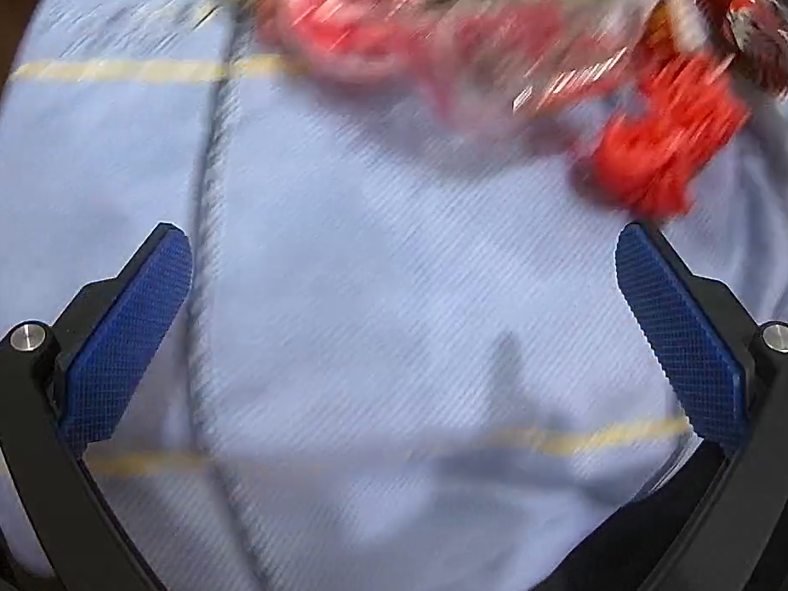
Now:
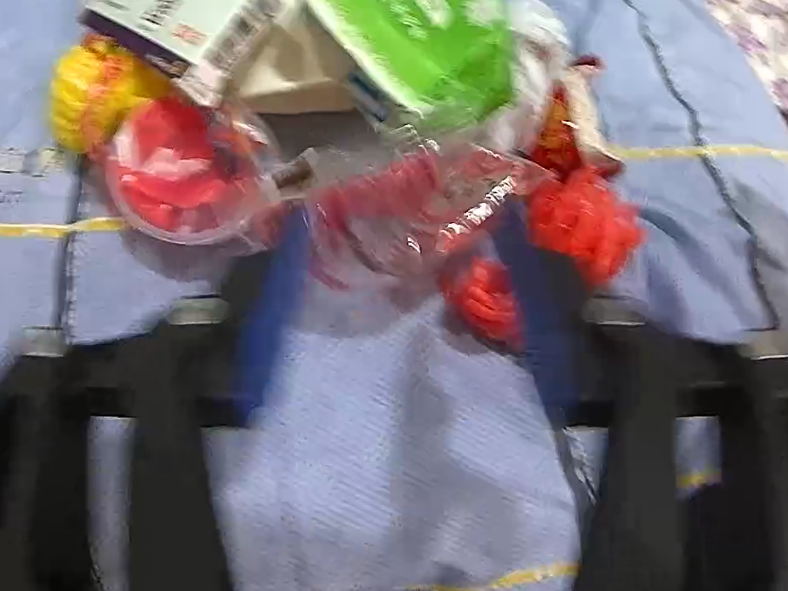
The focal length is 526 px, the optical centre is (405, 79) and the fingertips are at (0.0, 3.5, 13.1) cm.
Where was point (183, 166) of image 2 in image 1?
[353, 12]
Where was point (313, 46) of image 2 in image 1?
out of view
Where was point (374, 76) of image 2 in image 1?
out of view
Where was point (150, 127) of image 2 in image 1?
out of view
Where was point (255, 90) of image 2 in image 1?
out of view
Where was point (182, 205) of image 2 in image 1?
[351, 44]
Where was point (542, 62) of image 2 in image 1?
out of view
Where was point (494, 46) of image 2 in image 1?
out of view
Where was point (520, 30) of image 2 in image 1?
out of view
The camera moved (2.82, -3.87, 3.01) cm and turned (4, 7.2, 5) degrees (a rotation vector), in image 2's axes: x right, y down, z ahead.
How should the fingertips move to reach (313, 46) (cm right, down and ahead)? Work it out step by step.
Match in image 1: out of view, so can't triangulate
Estimated depth ≈ 16.9 cm
Right of the camera = (x - centre x) × depth / focal length = (313 - 405) × 16.9 / 526 = -3.0 cm
Down from the camera = (y - centre y) × depth / focal length = (46 - 79) × 16.9 / 526 = -1.1 cm
Offset = (right, down, depth) - fingertips = (-3.0, -1.1, 16.9) - (0.0, 3.5, 13.1) = (-3.0, -4.6, 3.8) cm
Would closing now pinch that exact spot? no
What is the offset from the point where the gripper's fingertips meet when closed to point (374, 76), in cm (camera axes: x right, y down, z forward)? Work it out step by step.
Match in image 1: out of view, so can't triangulate
Estimated depth ≈ 15.3 cm
Right of the camera = (x - centre x) × depth / focal length = (374 - 405) × 15.3 / 526 = -0.9 cm
Down from the camera = (y - centre y) × depth / focal length = (76 - 79) × 15.3 / 526 = -0.1 cm
Offset = (right, down, depth) - fingertips = (-0.9, -0.1, 15.3) - (0.0, 3.5, 13.1) = (-0.9, -3.6, 2.2) cm
Would closing now pinch that exact spot? no
